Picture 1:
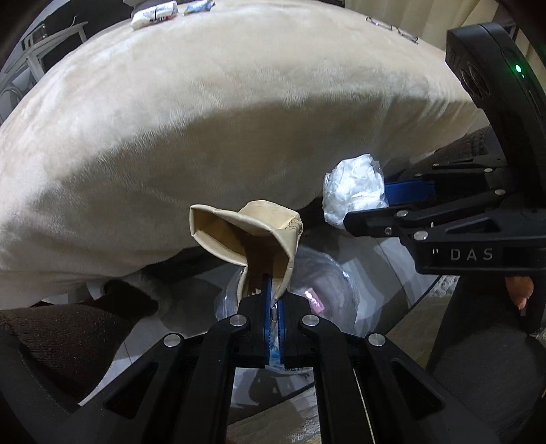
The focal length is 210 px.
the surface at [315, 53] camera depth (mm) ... 136
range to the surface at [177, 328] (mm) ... 454
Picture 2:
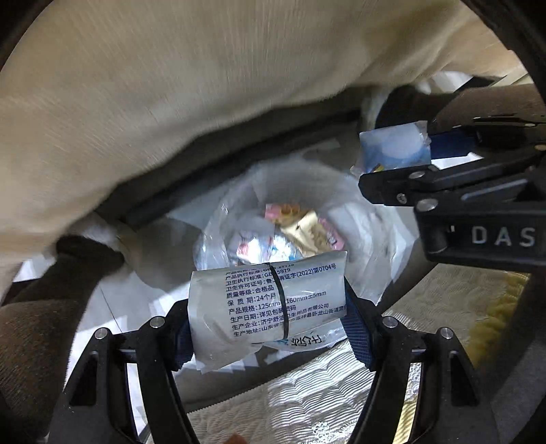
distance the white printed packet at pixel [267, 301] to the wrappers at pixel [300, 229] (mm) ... 273
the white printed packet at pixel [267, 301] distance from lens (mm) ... 82
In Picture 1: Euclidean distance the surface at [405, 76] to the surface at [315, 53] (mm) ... 130
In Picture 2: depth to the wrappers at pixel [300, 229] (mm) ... 350
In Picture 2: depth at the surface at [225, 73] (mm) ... 67
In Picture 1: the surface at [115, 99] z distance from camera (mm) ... 95
